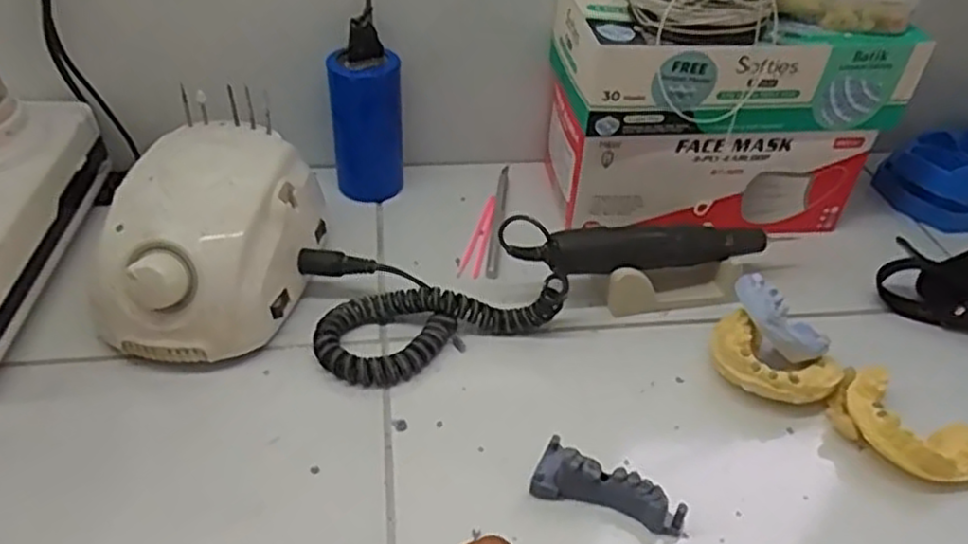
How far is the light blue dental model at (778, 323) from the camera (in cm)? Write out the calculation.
Opposite edges: (736, 280), (817, 358)
True size parallel to the image plane ≈ 6.4 cm
Size in the image = √((817 − 736)² + (358 − 280)²) = 112 px
Focal length ≈ 720 px
Distance from the camera = focal length × true size ÷ size in the image = 720 × 6.4 ÷ 112 = 41.1 cm
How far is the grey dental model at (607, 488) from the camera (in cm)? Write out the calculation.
Opposite edges: (537, 463), (682, 531)
True size parallel to the image plane ≈ 7.7 cm
Size in the image = √((682 − 537)² + (531 − 463)²) = 160 px
Distance from the camera = focal length × true size ÷ size in the image = 720 × 7.7 ÷ 160 = 34.6 cm
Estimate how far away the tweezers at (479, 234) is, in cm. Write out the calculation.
Opposite edges: (495, 196), (458, 277)
True size parallel to the image plane ≈ 6.3 cm
Size in the image = √((495 − 458)² + (277 − 196)²) = 89 px
Distance from the camera = focal length × true size ÷ size in the image = 720 × 6.3 ÷ 89 = 51.0 cm
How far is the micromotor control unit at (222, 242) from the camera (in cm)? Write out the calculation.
Opposite edges: (212, 122), (210, 361)
True size parallel to the image plane ≈ 14.3 cm
Size in the image = √((212 − 210)² + (361 − 122)²) = 239 px
Distance from the camera = focal length × true size ÷ size in the image = 720 × 14.3 ÷ 239 = 43.1 cm
